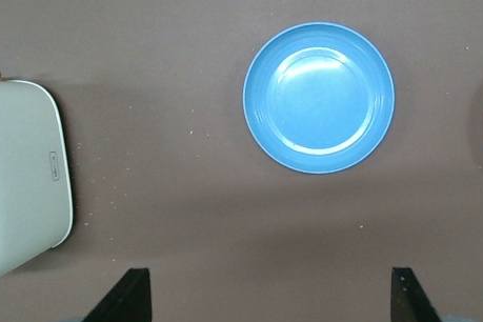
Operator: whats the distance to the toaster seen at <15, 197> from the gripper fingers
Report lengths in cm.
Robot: 41
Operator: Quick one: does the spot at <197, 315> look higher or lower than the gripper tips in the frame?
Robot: lower
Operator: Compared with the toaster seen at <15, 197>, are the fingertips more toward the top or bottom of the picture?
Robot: bottom
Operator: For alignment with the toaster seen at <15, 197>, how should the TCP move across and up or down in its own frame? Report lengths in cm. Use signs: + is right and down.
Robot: (-30, 5)
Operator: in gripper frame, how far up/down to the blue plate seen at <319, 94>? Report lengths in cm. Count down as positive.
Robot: -7
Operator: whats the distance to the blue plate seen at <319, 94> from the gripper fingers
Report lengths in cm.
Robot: 40
